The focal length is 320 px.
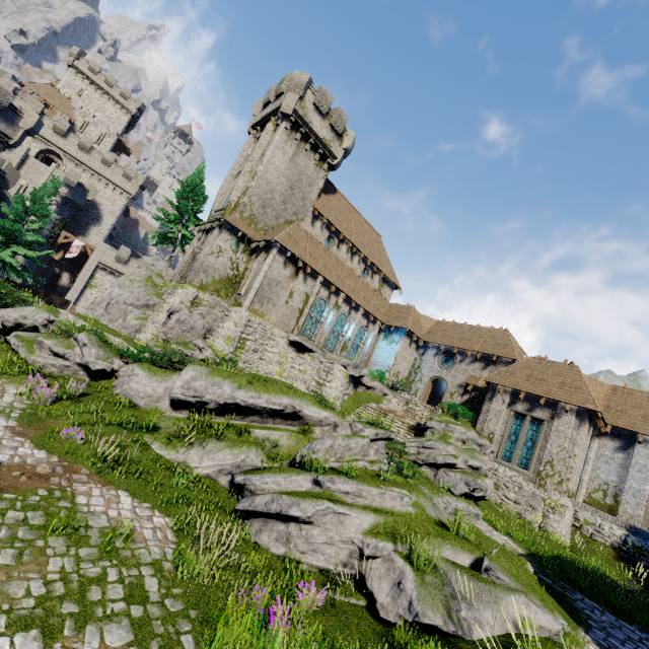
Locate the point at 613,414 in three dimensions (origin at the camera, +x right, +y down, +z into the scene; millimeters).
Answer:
(19115, 5946, 21500)

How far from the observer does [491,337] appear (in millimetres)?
29859

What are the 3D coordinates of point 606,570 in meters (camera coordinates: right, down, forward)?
(12.99, 11.31, 14.92)

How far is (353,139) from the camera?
30609 millimetres

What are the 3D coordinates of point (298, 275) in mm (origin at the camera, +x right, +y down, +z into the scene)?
(-2115, -4024, 26547)

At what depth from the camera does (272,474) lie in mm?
9914

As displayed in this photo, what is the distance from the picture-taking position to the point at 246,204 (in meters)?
26.0

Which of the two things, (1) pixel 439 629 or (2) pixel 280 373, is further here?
(2) pixel 280 373

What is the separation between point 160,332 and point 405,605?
20.5 metres

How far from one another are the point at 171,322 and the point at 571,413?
26419 millimetres

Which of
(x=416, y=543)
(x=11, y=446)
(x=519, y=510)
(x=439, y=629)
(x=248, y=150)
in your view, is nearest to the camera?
(x=439, y=629)

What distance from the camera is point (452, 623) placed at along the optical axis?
6297 millimetres

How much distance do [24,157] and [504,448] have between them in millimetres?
59885

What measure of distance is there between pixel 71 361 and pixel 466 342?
29.3 m

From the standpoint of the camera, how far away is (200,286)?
24.6 meters

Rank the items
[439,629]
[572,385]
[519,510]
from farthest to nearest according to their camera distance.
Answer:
[572,385]
[519,510]
[439,629]

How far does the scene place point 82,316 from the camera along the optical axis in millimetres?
23156

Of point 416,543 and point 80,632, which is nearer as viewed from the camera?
point 80,632

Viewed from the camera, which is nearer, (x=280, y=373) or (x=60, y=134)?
(x=280, y=373)

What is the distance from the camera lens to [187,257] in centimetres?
2791

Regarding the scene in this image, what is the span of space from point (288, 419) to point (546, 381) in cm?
1900

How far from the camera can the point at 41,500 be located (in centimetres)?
679

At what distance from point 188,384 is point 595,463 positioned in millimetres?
25306
